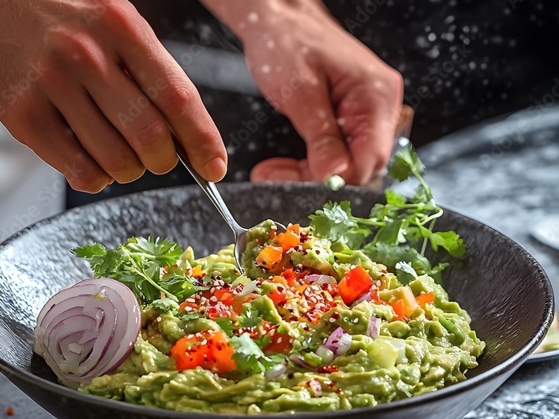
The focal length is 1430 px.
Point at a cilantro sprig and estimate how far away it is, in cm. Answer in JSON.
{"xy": [394, 223], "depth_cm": 80.5}
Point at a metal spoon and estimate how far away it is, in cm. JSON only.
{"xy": [220, 207], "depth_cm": 76.0}
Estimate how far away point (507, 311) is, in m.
0.745
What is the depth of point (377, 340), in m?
0.687
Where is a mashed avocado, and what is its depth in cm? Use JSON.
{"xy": [294, 334], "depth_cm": 69.1}
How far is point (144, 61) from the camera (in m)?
0.675
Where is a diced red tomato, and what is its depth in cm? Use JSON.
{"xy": [204, 352], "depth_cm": 67.8}
